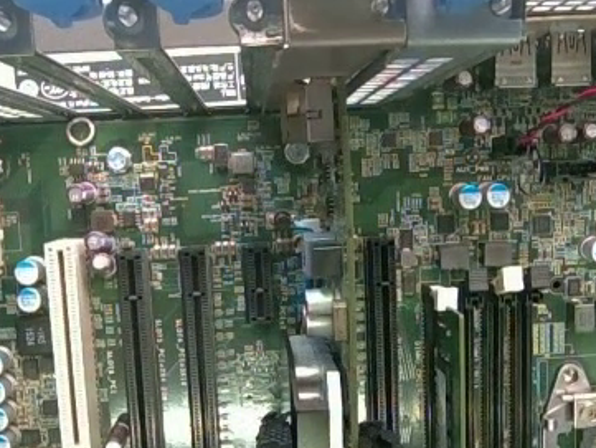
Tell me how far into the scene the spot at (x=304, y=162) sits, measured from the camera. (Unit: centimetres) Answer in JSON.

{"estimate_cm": 21.8}

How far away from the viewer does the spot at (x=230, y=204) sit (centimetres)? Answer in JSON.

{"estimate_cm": 21.7}

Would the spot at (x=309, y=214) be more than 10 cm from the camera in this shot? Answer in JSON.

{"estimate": true}

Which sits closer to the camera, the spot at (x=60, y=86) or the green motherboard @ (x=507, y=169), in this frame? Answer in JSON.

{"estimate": "spot at (x=60, y=86)"}

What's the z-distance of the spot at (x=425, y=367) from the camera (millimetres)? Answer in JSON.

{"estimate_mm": 221}

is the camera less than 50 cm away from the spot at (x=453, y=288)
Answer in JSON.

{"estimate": true}

